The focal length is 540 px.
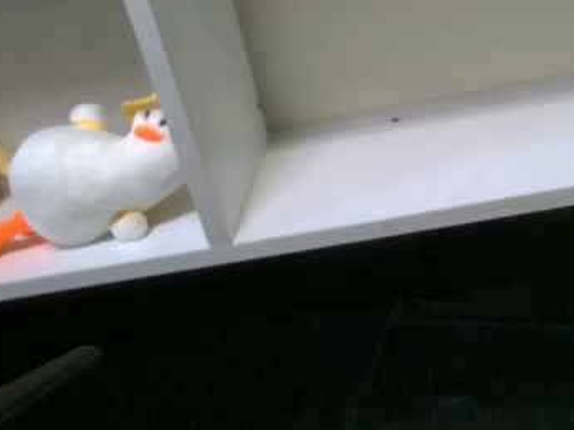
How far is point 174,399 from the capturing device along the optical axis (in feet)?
1.184

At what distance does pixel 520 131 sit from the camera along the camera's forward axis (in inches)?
14.58

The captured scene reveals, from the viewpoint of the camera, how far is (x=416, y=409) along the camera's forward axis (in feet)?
0.974

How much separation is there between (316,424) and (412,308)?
0.342 ft

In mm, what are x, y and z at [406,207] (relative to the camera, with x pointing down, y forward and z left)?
(-4, 314, -71)

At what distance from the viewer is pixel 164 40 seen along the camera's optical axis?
280mm

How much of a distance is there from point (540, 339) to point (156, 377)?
25.1 cm

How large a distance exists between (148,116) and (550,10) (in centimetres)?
32.4

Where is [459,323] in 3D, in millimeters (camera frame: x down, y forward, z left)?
(70, 342, -112)

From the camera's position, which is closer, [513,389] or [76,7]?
[513,389]

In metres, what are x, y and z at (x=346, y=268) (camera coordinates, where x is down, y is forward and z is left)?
(0.042, 0.425, -0.048)

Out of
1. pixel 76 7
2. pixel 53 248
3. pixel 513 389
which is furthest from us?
pixel 76 7

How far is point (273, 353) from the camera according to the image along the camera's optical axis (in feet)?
1.213

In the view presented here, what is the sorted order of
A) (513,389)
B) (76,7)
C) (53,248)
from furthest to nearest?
(76,7) > (53,248) > (513,389)

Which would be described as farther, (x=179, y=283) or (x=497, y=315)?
(x=179, y=283)

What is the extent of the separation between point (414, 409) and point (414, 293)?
0.322 feet

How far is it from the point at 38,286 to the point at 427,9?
34.1 centimetres

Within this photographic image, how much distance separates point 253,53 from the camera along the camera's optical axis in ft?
1.483

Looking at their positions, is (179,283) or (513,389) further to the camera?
(179,283)

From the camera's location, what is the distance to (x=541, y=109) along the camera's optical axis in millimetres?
395

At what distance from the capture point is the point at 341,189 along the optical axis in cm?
35.7

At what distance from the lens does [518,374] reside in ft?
0.968

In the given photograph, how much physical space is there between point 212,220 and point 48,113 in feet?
0.715
